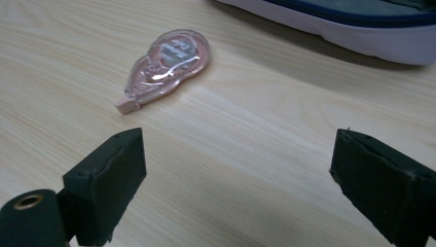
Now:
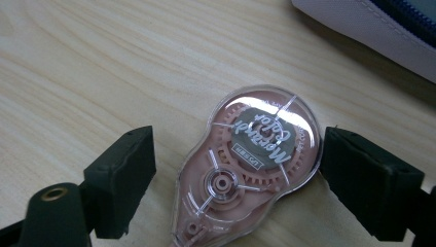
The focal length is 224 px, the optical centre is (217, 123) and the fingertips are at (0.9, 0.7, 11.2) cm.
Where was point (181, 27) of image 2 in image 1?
[141, 13]
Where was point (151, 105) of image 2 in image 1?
[120, 50]
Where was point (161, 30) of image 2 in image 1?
[129, 16]
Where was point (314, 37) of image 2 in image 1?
[220, 12]
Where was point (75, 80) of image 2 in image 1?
[78, 43]
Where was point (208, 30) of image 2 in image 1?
[157, 13]
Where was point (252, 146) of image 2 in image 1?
[168, 52]
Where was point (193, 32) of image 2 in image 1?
[148, 15]
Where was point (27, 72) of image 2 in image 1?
[50, 42]
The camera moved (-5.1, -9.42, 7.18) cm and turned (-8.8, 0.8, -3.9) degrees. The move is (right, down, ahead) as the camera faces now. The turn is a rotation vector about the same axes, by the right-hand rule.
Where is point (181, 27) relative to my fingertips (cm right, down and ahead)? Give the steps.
Same point in image 1: (141, 13)
Lens distortion: small
Corrected for the turn = (141, 13) rotated by (8.8, -0.8, 3.9) degrees = (140, -40)
Parallax in y = -40 - 27 = -67 px
Pixels from centre = -40 - 123 = -163 px
Depth = (focal length * move down - pixels from centre * move ahead) / parallax = (224 * (-9.42) - (-163) * 7.18) / (-67) = (-2110.08 - (-1170.34)) / (-67) = -939.74 / (-67) = 14.0 cm
Right of the camera = (x - centre x) * depth / focal length = (181 - 217) * 14.0 / 224 = -2.2 cm
Down from the camera = (y - centre y) * depth / focal length = (27 - 123) * 14.0 / 224 = -6.0 cm
Offset = (right, down, depth) - fingertips = (-2.2, -6.0, 14.0) - (0.9, 0.7, 11.2) = (-3.1, -6.7, 2.8) cm
Between the fingers? no
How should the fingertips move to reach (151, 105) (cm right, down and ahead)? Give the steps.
Same point in image 1: (120, 50)
Lens distortion: small
Corrected for the turn = (120, 50) rotated by (8.8, -0.8, 3.9) degrees = (116, 2)
Parallax in y = 2 - 105 = -103 px
Pixels from centre = 2 - 123 = -121 px
Depth = (focal length * move down - pixels from centre * move ahead) / parallax = (224 * (-9.42) - (-121) * 7.18) / (-103) = (-2110.08 - (-868.78)) / (-103) = -1241.3 / (-103) = 12.1 cm
Right of the camera = (x - centre x) * depth / focal length = (151 - 217) * 12.1 / 224 = -3.6 cm
Down from the camera = (y - centre y) * depth / focal length = (105 - 123) * 12.1 / 224 = -1.0 cm
Offset = (right, down, depth) - fingertips = (-3.6, -1.0, 12.1) - (0.9, 0.7, 11.2) = (-4.5, -1.7, 0.9) cm
Between the fingers? maybe
